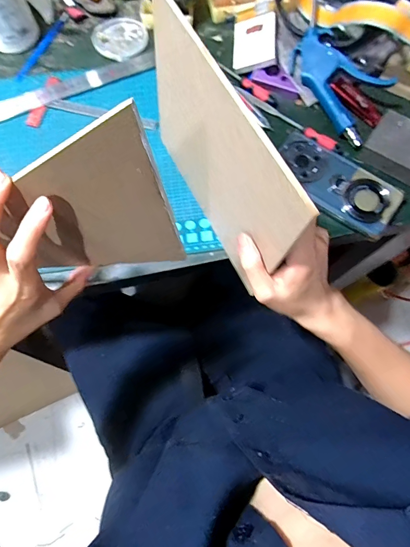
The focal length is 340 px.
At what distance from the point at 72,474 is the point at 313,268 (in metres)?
1.081

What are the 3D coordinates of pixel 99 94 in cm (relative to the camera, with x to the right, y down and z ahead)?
(-14.7, -25.0, 47.0)

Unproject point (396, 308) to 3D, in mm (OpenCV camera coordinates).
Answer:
(693, 125, 1215)

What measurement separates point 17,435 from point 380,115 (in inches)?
48.87

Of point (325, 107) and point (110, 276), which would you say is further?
point (325, 107)

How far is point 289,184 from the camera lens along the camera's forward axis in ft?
0.722

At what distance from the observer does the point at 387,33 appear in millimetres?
397

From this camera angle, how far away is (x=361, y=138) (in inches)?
17.13

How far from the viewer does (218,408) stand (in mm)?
403

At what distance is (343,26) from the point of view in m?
0.435

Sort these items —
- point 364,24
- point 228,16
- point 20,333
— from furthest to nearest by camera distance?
point 228,16
point 364,24
point 20,333

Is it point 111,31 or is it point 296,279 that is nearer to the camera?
point 296,279

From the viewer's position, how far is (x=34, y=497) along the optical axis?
1012mm

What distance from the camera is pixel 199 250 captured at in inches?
15.90

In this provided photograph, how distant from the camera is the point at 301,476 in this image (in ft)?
0.782

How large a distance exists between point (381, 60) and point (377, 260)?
1.915ft

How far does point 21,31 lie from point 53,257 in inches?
14.99

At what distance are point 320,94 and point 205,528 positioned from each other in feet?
1.608

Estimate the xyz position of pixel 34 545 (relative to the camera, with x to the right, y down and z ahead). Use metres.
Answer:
(-0.496, 0.790, 0.977)

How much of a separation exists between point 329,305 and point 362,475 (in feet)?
0.511

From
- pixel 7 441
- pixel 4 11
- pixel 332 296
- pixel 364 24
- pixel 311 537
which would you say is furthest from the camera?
pixel 7 441

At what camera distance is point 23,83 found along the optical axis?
0.478 metres

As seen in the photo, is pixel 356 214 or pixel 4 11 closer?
pixel 356 214
